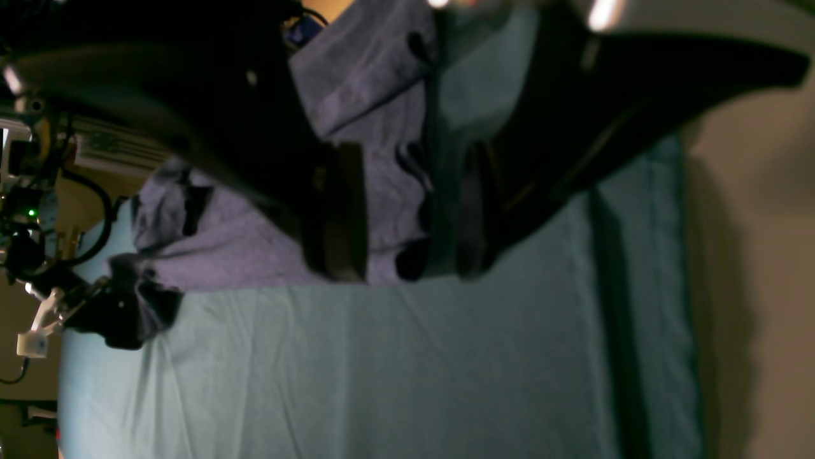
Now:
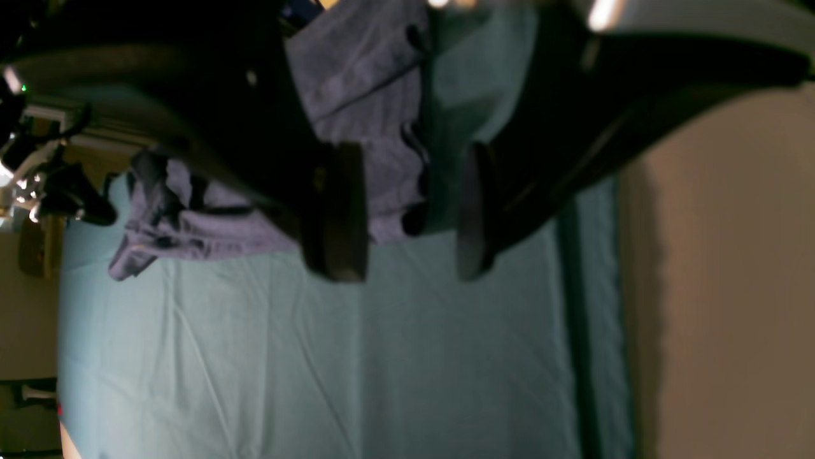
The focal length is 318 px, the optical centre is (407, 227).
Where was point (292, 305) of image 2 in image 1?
[275, 350]
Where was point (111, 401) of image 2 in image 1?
[100, 435]
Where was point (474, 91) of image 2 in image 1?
[487, 106]
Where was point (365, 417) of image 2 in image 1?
out of view
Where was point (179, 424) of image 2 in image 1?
out of view
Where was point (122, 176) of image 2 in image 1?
[129, 200]
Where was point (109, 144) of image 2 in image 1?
[123, 168]
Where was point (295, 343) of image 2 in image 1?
[274, 398]
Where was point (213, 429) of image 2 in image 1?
out of view
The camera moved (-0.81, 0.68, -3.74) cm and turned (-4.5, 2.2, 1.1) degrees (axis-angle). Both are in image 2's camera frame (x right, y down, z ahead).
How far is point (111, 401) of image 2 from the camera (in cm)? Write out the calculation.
Same point in image 1: (100, 435)
Lens distortion: too large to triangulate
Depth ≈ 64.5 cm
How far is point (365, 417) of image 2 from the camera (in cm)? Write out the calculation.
Same point in image 1: out of view, so can't triangulate
Depth ≈ 25.3 cm
